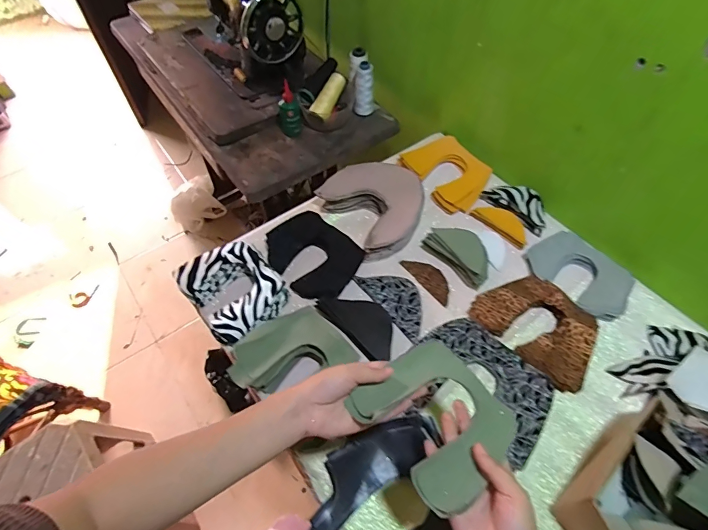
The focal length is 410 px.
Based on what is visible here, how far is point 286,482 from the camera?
3.725 ft

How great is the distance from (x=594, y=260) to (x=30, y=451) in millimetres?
1137

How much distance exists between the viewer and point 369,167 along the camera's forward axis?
77.1cm

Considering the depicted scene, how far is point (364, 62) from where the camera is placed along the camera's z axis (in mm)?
852

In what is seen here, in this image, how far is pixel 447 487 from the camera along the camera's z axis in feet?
1.25

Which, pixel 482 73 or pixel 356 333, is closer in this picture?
pixel 356 333

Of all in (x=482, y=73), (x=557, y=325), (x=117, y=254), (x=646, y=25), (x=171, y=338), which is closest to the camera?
(x=646, y=25)

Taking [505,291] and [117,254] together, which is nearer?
[505,291]

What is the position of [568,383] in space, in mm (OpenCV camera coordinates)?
(297, 165, 571)

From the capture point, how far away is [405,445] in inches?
20.69

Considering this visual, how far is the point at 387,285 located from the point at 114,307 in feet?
3.96

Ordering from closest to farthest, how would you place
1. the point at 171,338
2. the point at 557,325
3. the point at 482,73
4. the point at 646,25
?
1. the point at 646,25
2. the point at 557,325
3. the point at 482,73
4. the point at 171,338

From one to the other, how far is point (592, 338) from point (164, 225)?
60.28 inches

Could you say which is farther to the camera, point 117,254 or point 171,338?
point 117,254

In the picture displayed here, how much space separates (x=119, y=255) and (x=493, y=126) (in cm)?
142.2

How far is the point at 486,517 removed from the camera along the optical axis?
370mm

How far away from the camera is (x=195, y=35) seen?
1.06m

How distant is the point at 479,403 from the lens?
0.43 m

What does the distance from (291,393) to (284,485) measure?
0.88 metres

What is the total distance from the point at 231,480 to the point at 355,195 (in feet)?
1.65

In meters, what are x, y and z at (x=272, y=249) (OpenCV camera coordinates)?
(-0.142, -0.027, 0.705)

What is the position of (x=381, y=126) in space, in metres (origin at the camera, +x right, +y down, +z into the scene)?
(0.060, -0.308, 0.911)

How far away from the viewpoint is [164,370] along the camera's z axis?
137.6 cm
